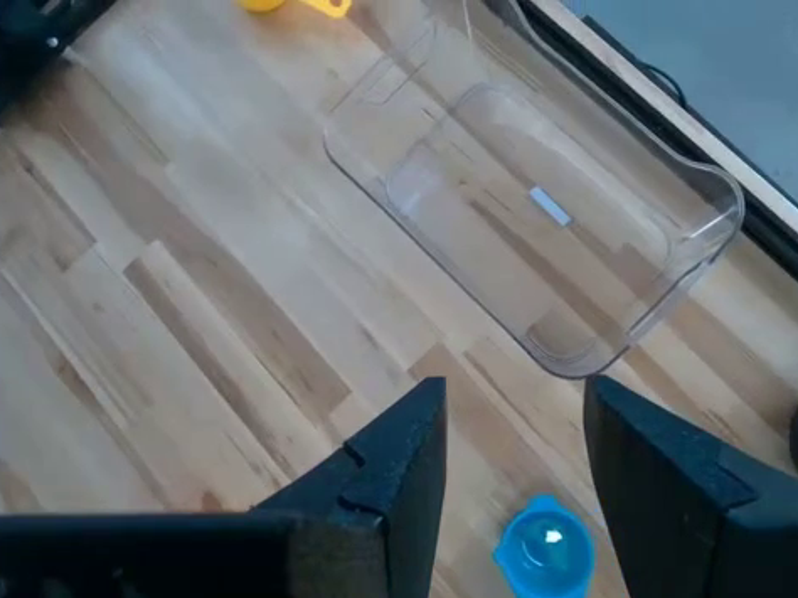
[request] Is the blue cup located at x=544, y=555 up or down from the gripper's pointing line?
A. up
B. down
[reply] B.
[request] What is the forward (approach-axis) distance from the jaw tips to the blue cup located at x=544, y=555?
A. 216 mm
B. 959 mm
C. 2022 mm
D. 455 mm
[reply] A.
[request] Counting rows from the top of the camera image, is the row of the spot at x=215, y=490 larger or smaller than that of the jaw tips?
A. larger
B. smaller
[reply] A.
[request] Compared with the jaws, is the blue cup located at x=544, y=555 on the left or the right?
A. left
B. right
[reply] B.
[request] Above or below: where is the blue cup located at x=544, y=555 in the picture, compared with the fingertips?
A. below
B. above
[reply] A.
